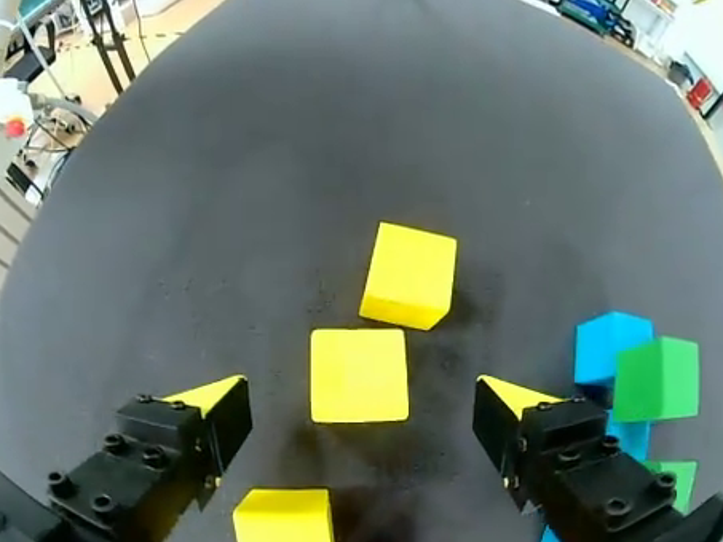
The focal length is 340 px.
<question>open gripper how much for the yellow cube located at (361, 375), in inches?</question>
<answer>1.2 in</answer>
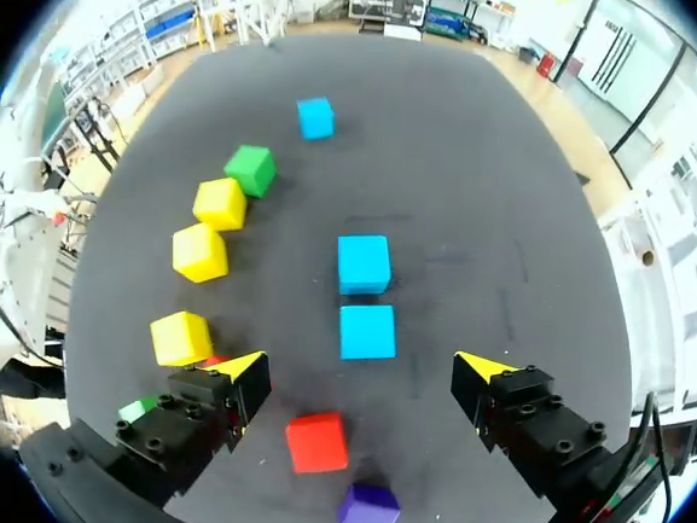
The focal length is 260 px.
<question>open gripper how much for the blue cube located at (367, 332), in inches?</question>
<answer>1.2 in</answer>
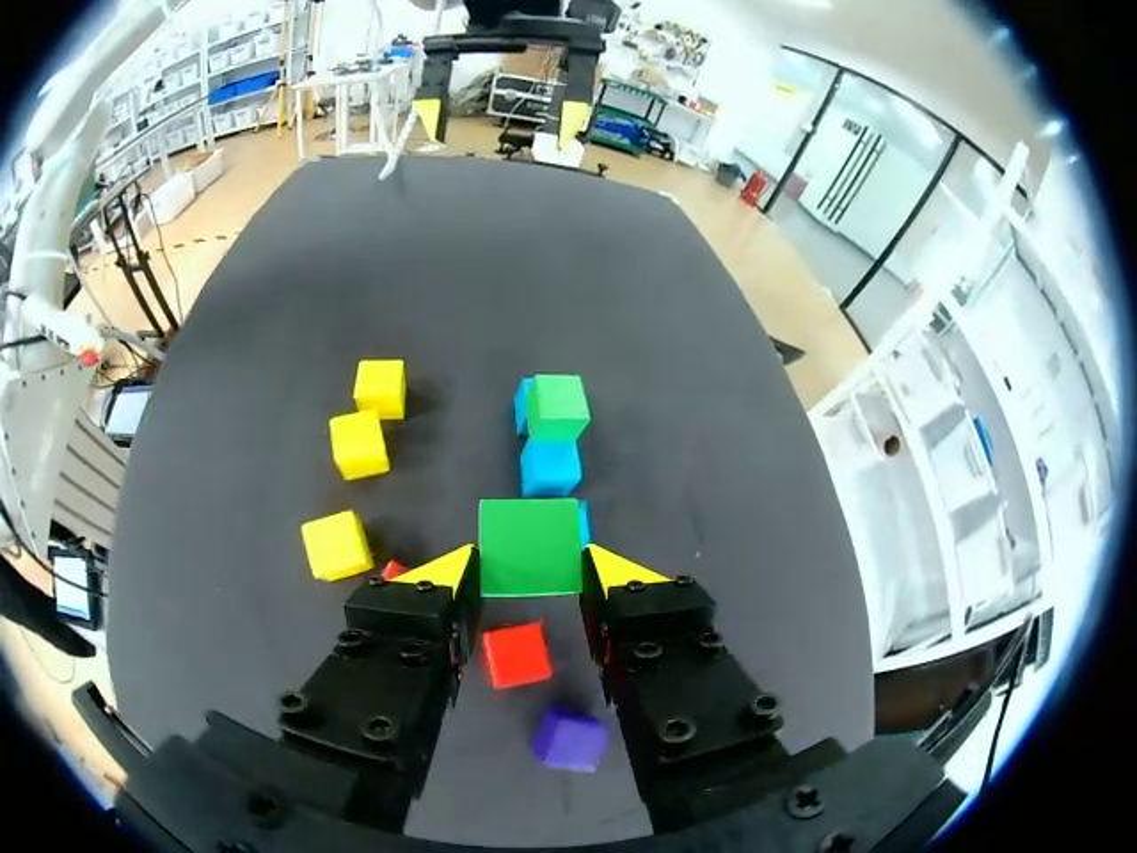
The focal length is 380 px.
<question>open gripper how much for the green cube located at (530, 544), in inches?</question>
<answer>1.3 in</answer>
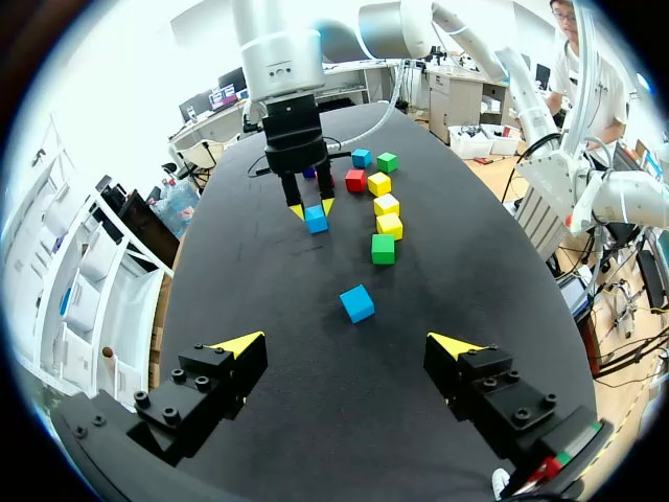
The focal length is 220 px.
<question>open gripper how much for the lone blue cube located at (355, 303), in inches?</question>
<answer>1.2 in</answer>
